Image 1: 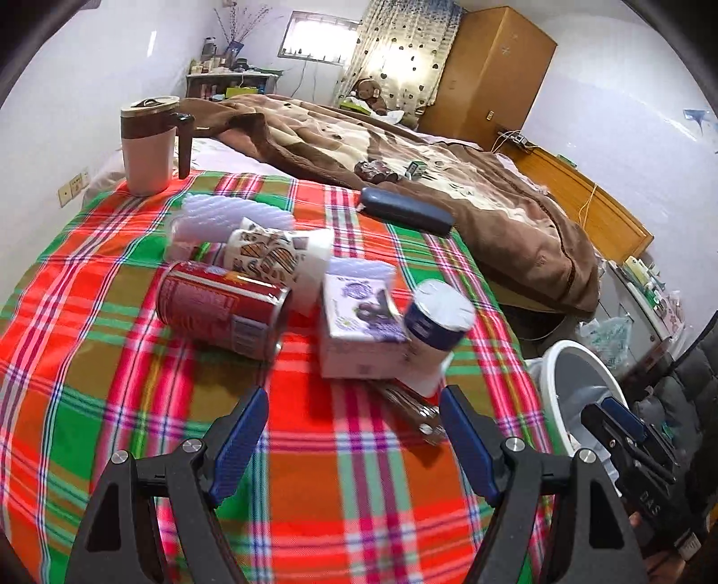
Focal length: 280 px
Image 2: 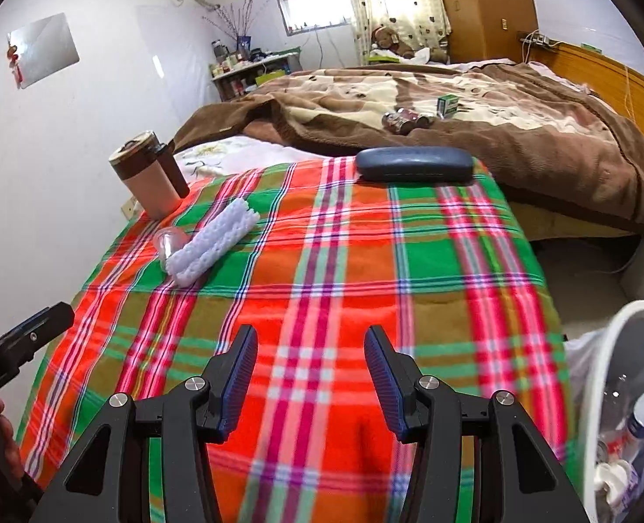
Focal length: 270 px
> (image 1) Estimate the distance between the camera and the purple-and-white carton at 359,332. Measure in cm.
Around 16 centimeters.
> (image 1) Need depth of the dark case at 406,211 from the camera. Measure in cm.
Around 37 centimeters.
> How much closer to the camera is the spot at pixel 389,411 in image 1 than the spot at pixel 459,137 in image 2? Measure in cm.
29 centimeters.
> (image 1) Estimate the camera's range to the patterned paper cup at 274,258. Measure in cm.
Around 19 centimeters.
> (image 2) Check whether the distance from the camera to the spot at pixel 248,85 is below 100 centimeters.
No.
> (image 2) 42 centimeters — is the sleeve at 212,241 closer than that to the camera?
Yes.
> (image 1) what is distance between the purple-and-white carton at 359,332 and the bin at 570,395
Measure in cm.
Around 40 centimeters.
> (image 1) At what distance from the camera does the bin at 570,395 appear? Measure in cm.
Around 33 centimeters.
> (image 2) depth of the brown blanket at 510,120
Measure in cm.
Around 56 centimeters.
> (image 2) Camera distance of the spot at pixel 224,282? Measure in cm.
Around 24 centimeters.
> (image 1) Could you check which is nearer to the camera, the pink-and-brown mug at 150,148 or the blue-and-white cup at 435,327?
The blue-and-white cup.
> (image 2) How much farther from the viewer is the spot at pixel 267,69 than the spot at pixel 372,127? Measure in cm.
Around 124 centimeters.
